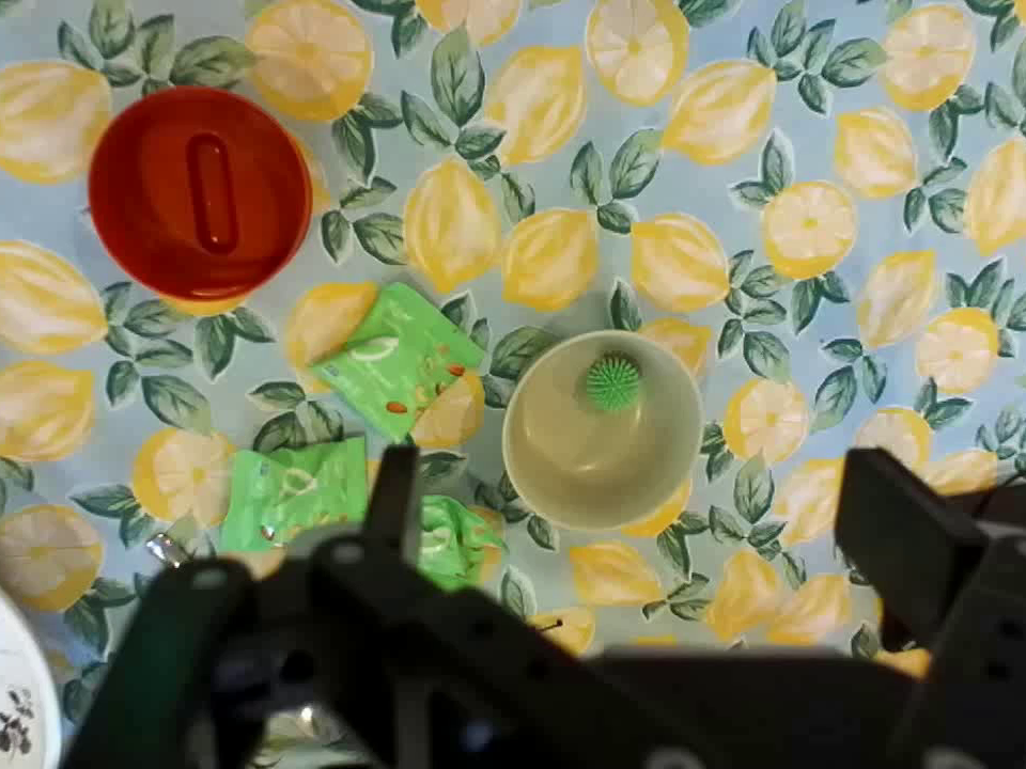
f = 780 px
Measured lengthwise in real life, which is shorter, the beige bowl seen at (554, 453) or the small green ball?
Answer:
The small green ball
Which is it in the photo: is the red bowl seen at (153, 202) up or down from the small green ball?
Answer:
Up
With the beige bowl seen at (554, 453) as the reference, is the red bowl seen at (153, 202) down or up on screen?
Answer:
Up
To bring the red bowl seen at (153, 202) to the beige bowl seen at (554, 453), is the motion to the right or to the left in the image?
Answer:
Right
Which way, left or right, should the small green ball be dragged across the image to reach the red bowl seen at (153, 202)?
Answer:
Left
